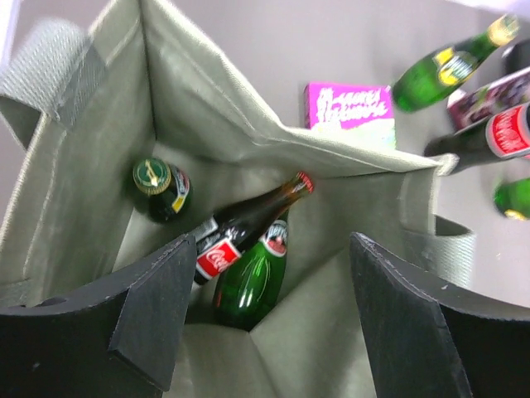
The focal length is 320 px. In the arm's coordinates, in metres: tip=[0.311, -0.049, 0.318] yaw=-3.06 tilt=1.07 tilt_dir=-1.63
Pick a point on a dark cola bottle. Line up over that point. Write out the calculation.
Dark cola bottle: at (240, 232)
Spot straight below the gripper: (225, 250)
Offset right in the picture ≈ 0.017 m
Offset up in the picture ≈ 0.020 m
Picture right, in the arm's axes = (cos(yaw), sin(yaw)) = (cos(-3.06), sin(-3.06)) = (-0.997, -0.082)
Picture up, in the arm's axes = (-sin(yaw), cos(yaw)) = (0.082, -0.997)
Move = offset right * picture right + offset up * picture up = 0.017 * (-0.997, -0.082) + 0.020 * (0.082, -0.997) = (-0.015, -0.021) m
Goal = tip + move = (0.311, -0.049) + (-0.015, -0.021) = (0.296, -0.070) m
Distance to move = sqrt((-0.015)^2 + (-0.021)^2) = 0.026 m
Lined up before moving (within 0.02 m)? 0.026 >= 0.02, so no
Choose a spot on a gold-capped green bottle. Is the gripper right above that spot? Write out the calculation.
Gold-capped green bottle: at (160, 187)
Spot straight below the gripper: (225, 250)
Offset right in the picture ≈ -0.061 m
Offset up in the picture ≈ 0.046 m
Picture right, in the arm's axes = (cos(yaw), sin(yaw)) = (cos(-3.06), sin(-3.06)) = (-0.997, -0.082)
Picture up, in the arm's axes = (-sin(yaw), cos(yaw)) = (0.082, -0.997)
Move = offset right * picture right + offset up * picture up = -0.061 * (-0.997, -0.082) + 0.046 * (0.082, -0.997) = (0.065, -0.041) m
Goal = tip + move = (0.311, -0.049) + (0.065, -0.041) = (0.376, -0.090) m
Distance to move = sqrt(0.065^2 + (-0.041)^2) = 0.077 m
Lined up (within 0.02 m)? 0.077 >= 0.02, so no
